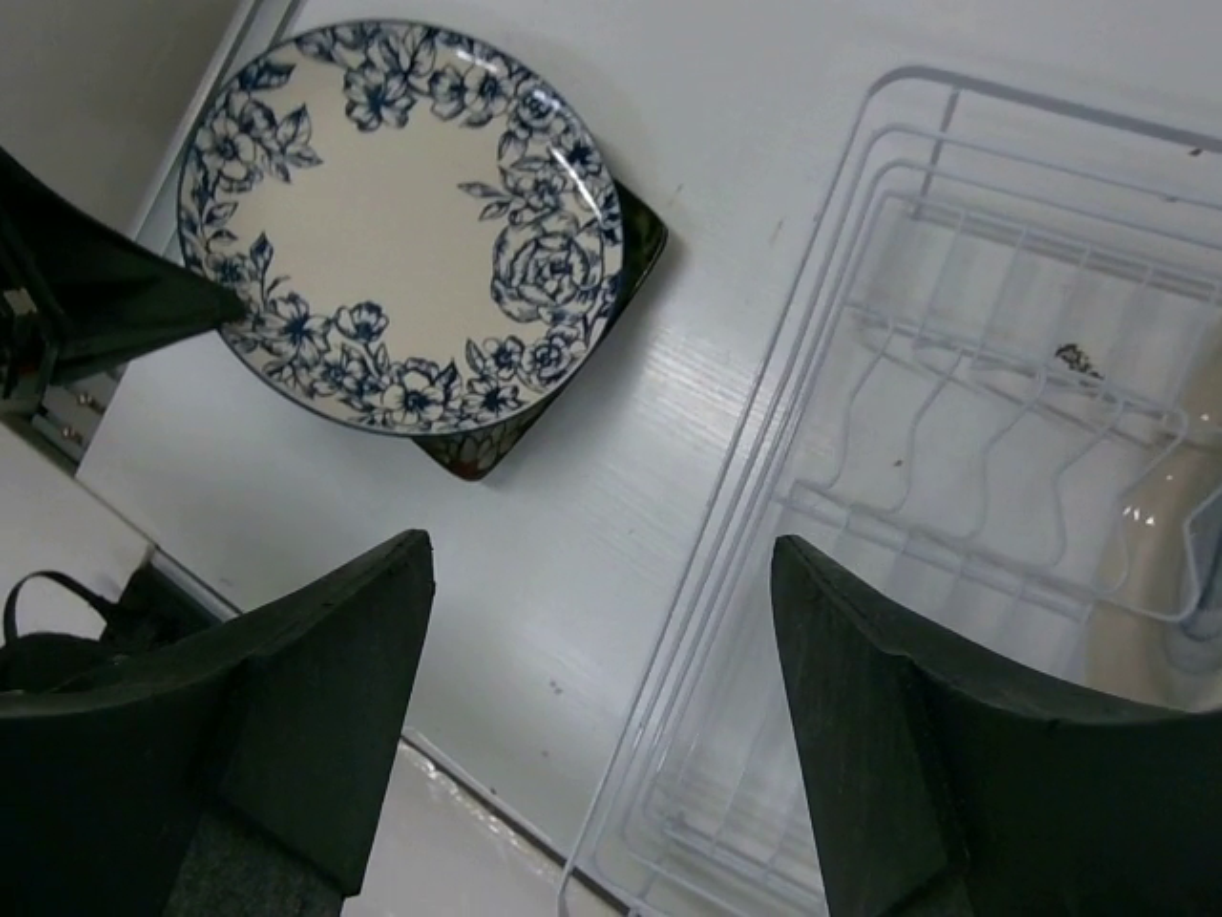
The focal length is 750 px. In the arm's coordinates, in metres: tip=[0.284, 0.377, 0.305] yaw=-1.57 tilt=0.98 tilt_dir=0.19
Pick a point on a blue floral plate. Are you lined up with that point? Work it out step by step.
Blue floral plate: pixel (401, 199)
Going straight down, the gripper lands at: (758, 528)
Gap right in the picture ~ -0.170 m
Gap up in the picture ~ 0.168 m
Picture right, in the arm's axes = (cos(yaw), sin(yaw)) = (cos(-1.57), sin(-1.57)) = (0.001, -1.000)
Picture up, in the arm's axes = (-sin(yaw), cos(yaw)) = (1.000, 0.001)
Move = gap right * picture right + gap up * picture up = -0.170 * (0.001, -1.000) + 0.168 * (1.000, 0.001) = (0.168, 0.170) m
New position = tip + move = (0.284, 0.377) + (0.168, 0.170) = (0.452, 0.547) m
Length of the move = sqrt(0.168**2 + 0.170**2) = 0.239 m
Lined up (within 0.02 m)? 0.239 >= 0.02, so no
